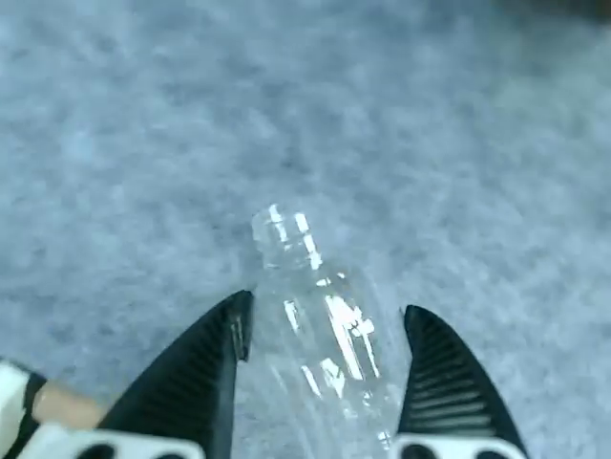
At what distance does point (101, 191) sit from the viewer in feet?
0.400

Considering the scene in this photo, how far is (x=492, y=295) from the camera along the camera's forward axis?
0.141m

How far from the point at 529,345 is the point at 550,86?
8.5 cm

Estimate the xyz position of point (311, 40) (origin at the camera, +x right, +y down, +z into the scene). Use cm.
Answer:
(-0.1, -4.9, 11.1)

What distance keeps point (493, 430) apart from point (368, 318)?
6.4cm

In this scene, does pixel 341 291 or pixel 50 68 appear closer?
pixel 50 68

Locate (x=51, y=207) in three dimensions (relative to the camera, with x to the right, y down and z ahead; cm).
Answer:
(-7.5, -0.6, 12.2)

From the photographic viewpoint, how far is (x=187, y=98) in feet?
0.376

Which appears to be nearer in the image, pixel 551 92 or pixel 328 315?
pixel 551 92

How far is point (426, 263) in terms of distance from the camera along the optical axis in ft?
0.445

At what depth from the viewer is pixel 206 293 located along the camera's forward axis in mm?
135

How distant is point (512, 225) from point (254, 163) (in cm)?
8.0

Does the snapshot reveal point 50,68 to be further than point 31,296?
No

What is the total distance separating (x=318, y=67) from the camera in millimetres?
113

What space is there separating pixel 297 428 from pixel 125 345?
0.218ft

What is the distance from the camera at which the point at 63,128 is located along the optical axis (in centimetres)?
11.5

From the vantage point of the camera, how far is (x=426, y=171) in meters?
0.125

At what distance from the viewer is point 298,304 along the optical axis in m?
0.138

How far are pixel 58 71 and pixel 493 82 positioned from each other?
0.114 m

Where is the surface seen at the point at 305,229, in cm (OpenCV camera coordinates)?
(-0.3, 0.0, 12.9)

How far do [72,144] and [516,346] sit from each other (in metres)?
0.152
